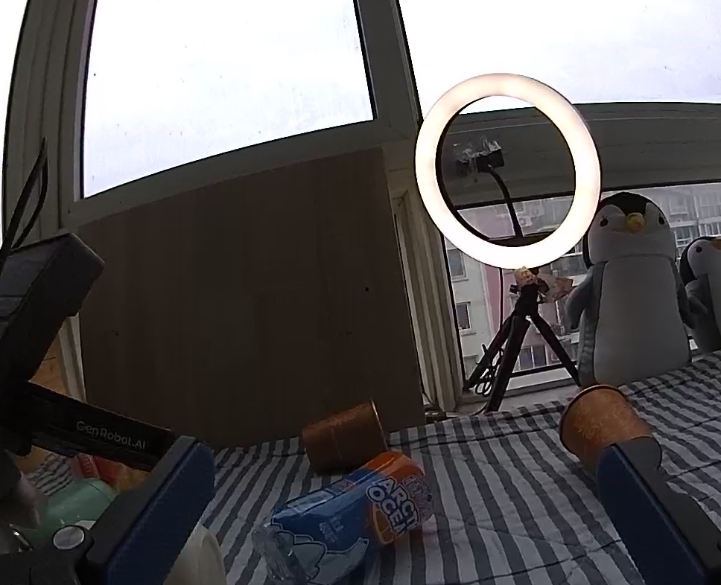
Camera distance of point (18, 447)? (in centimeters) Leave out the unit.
14.5

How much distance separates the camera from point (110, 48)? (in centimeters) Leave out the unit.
77.2

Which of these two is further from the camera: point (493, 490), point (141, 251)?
point (141, 251)

